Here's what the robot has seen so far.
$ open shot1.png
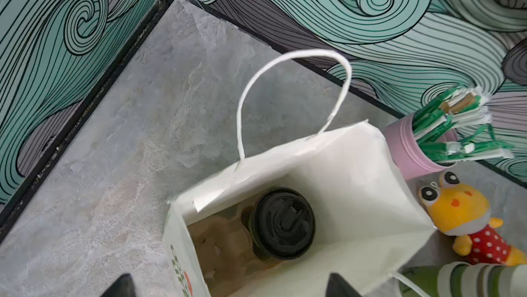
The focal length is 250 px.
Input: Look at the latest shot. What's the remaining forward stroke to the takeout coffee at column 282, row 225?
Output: 18.9 centimetres.
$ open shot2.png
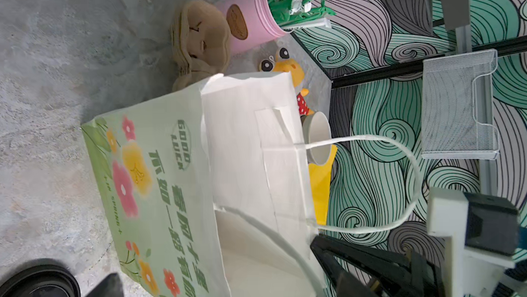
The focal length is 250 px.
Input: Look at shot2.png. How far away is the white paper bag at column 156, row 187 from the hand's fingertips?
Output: 13.2 centimetres.
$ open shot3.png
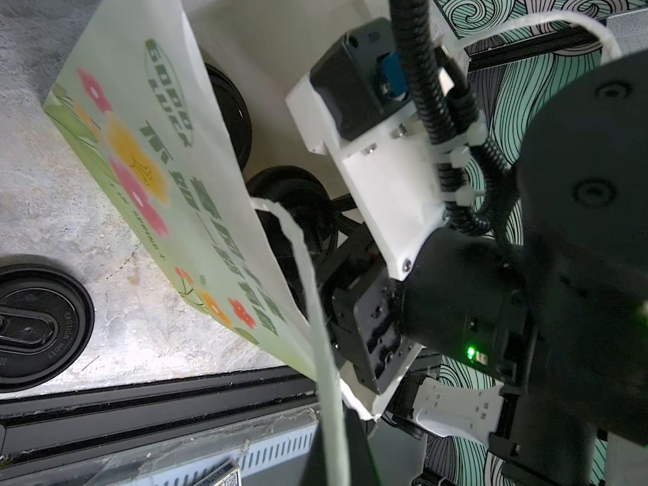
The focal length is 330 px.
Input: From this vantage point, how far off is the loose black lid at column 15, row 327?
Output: 24.5 centimetres.
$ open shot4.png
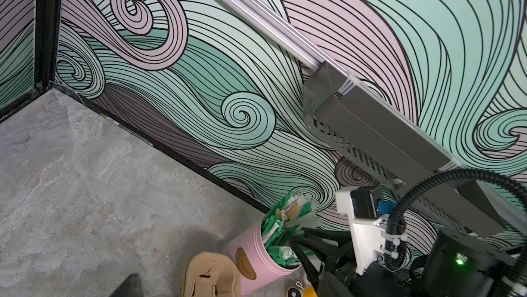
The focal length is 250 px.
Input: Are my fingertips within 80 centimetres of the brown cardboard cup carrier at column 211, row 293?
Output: Yes.
